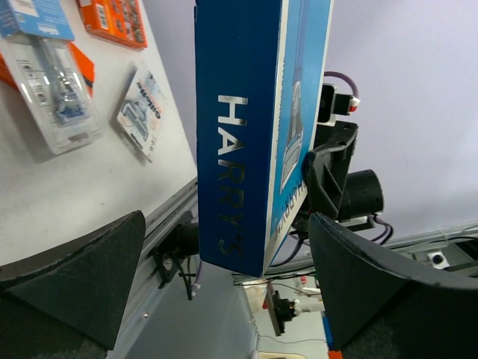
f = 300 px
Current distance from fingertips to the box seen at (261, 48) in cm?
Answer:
~8.1 centimetres.
